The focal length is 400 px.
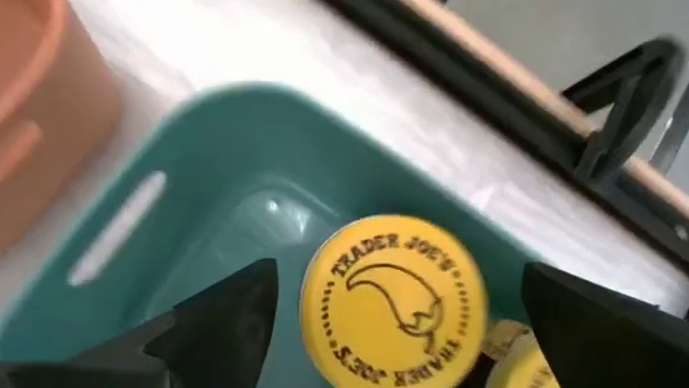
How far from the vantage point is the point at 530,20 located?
1138 millimetres

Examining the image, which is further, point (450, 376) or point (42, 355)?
point (42, 355)

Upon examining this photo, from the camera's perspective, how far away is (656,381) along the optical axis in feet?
0.197

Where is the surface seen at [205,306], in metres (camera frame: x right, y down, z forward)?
(-0.026, 0.021, 0.076)

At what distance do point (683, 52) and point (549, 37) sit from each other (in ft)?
3.517

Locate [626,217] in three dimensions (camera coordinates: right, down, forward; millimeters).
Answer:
(165, 13, 226)

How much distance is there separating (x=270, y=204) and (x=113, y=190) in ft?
0.280

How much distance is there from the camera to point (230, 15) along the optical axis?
232 mm

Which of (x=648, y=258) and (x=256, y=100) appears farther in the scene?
(x=648, y=258)

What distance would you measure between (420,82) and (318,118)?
0.115 meters

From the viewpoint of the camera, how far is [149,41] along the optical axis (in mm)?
224

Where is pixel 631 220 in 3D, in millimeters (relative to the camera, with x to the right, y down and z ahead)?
(170, 16, 227)

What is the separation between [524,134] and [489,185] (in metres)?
0.035

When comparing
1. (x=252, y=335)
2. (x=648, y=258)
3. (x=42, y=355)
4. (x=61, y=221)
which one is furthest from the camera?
(x=648, y=258)

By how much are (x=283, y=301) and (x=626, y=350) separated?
0.162 m

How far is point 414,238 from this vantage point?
4.17 inches

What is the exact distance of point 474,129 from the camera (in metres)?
0.238

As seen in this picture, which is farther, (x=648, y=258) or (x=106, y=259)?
(x=648, y=258)

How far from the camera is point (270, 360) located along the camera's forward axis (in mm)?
199

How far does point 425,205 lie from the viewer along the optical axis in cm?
15.8

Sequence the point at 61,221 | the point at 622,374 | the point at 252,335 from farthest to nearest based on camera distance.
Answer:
the point at 61,221 > the point at 252,335 > the point at 622,374

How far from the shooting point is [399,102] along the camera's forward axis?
0.235m

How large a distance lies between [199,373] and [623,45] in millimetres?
1475
